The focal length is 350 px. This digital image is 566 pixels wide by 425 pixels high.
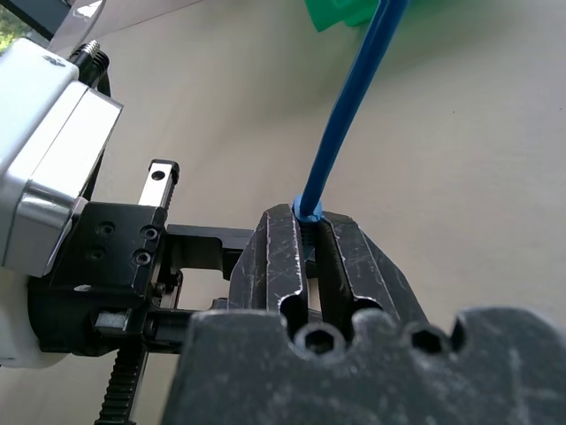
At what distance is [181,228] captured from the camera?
5.26 inches

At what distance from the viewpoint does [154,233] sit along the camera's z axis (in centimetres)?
11.7

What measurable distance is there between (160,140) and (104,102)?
173 mm

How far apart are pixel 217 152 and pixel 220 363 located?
18.7 cm

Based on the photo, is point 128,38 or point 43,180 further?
point 128,38

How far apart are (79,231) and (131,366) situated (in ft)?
0.155

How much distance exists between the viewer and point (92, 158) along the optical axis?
86 mm

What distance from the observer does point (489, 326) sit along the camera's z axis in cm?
4.9

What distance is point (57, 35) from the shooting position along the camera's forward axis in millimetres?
596

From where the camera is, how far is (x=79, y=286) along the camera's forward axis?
102 millimetres

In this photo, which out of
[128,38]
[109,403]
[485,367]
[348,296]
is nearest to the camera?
[485,367]

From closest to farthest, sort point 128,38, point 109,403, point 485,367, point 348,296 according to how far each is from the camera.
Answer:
point 485,367 → point 348,296 → point 109,403 → point 128,38

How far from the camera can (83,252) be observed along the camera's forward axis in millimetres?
107

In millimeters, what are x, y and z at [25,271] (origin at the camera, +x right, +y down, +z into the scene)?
(-66, 15, 90)

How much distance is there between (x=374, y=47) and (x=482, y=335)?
5.6 centimetres

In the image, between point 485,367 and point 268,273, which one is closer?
point 485,367

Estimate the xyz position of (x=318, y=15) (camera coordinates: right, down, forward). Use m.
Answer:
(0.024, -0.116, 0.202)

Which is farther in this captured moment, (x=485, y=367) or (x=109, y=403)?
(x=109, y=403)

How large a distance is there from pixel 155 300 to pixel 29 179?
2.30 inches

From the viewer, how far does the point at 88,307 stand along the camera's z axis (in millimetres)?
104

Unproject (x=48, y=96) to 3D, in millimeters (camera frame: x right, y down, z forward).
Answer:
(-56, -28, 84)

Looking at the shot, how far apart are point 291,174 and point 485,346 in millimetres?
140

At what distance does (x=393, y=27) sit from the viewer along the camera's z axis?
0.225 feet
